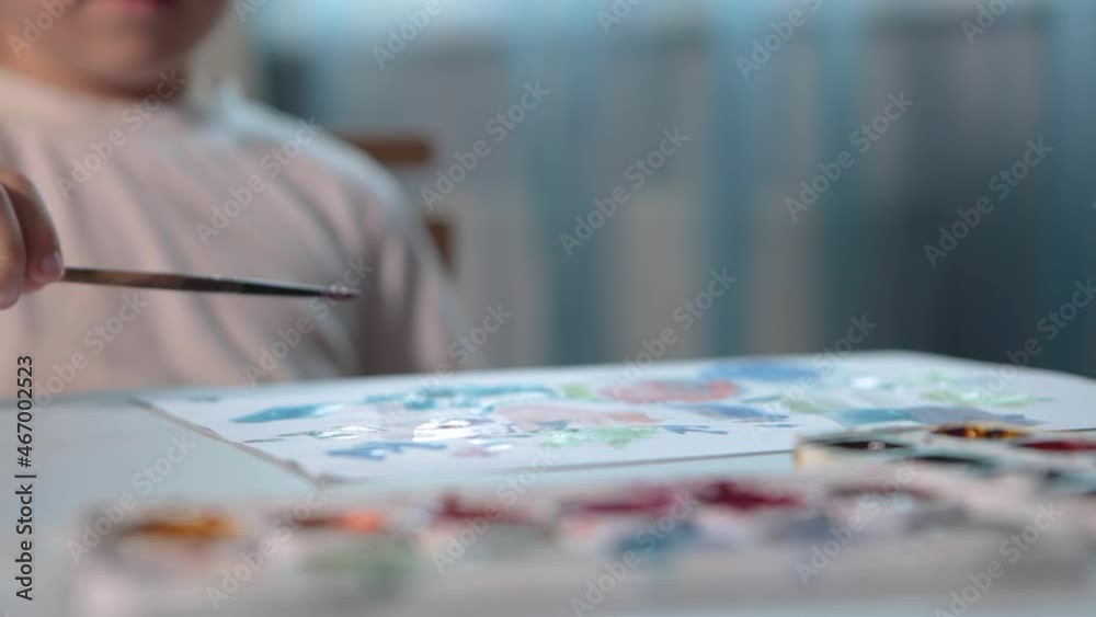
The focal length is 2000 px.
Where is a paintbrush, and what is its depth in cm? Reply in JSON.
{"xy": [204, 283], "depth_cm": 79.4}
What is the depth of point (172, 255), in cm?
109.8
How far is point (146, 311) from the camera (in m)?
1.049
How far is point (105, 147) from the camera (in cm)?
112.0
